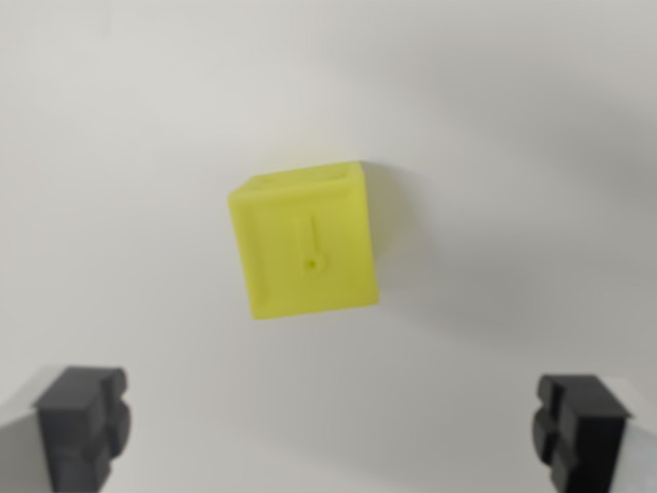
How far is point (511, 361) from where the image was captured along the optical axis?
10.82 inches

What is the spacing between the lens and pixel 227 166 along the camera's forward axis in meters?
0.25

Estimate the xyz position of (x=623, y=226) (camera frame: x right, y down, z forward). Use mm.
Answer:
(141, -11, 257)

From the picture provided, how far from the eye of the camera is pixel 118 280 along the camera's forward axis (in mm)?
265

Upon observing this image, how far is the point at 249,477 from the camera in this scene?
11.54 inches

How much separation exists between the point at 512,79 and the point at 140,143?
177mm

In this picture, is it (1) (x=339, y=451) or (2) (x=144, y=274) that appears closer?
(2) (x=144, y=274)

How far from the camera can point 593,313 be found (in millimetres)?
268

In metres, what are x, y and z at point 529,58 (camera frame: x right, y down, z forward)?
(0.087, -0.086, 0.238)

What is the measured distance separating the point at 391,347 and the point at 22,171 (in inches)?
7.96

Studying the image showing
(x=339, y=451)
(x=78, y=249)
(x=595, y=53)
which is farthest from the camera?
(x=339, y=451)

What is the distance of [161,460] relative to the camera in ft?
0.95

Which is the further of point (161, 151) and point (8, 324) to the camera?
point (8, 324)

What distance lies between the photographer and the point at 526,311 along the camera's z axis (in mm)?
268

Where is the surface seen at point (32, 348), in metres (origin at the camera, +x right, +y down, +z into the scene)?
(-0.160, 0.053, 0.274)

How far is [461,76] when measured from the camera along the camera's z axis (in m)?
0.24

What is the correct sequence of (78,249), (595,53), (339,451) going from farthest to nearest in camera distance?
1. (339,451)
2. (78,249)
3. (595,53)

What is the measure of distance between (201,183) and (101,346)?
103 millimetres

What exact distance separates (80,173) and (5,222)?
47 millimetres

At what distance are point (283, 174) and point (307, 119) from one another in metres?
0.03

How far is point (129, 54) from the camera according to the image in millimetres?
238

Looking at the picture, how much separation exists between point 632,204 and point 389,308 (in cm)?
12.8

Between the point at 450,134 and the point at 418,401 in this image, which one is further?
the point at 418,401
